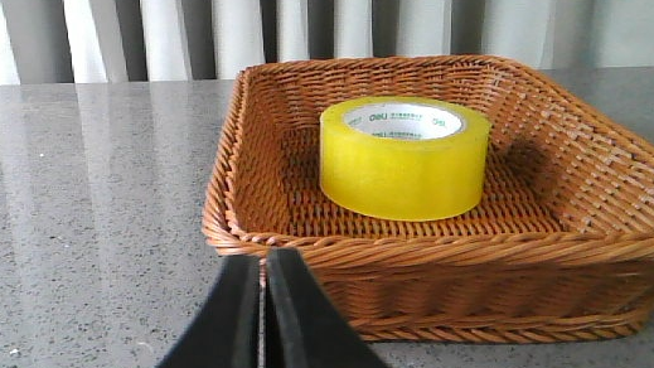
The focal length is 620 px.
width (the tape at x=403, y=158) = 106 mm
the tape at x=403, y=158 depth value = 376 mm
